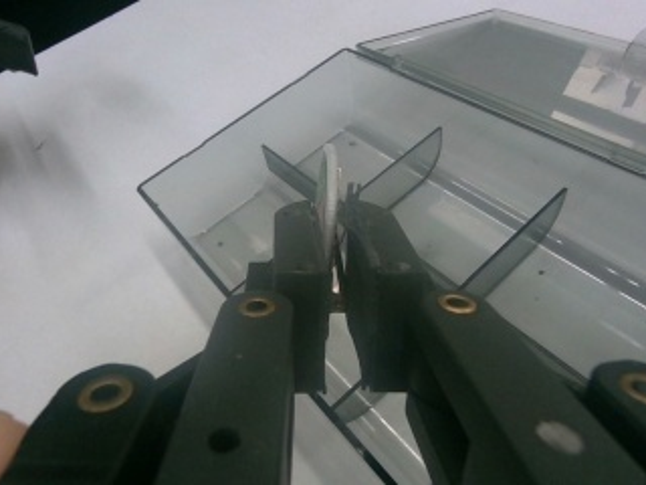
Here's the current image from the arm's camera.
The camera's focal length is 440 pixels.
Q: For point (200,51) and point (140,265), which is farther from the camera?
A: point (200,51)
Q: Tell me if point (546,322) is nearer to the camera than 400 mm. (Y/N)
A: Y
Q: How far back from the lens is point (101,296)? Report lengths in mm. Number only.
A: 208
